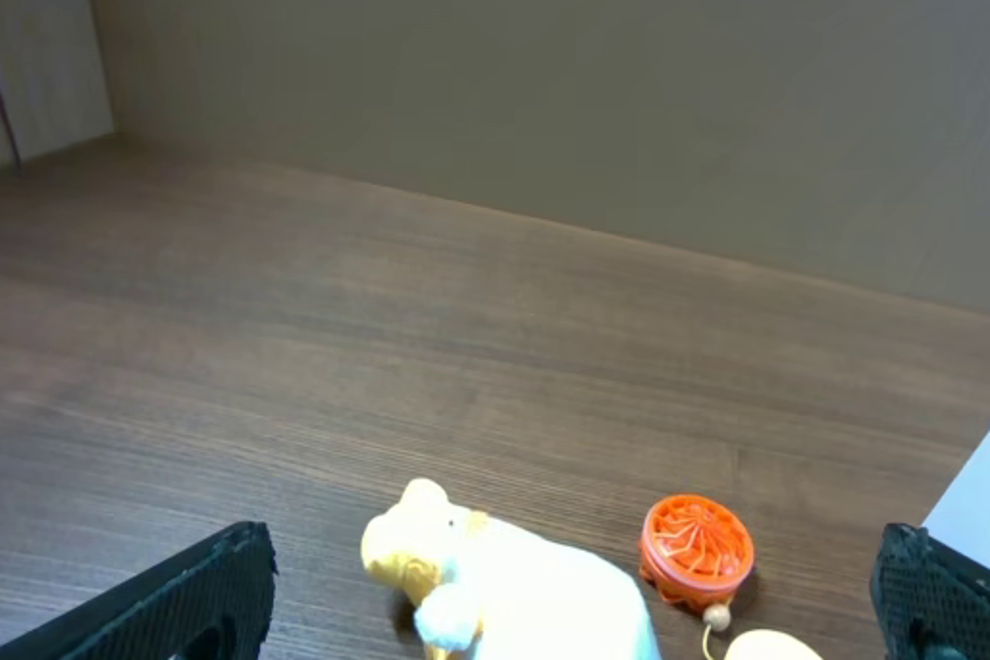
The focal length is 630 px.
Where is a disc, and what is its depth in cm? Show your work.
Location: (692, 545)
Edges: (642, 527), (746, 579)
Apparent size = √((746 - 642)² + (579 - 527)²) = 116 px
True size ≈ 5.1 cm
Distance = focal length × true size / apparent size = 630 × 5.1 / 116 = 27.7 cm
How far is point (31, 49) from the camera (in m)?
0.535
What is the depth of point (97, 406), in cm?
32.6
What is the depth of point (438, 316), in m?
0.452
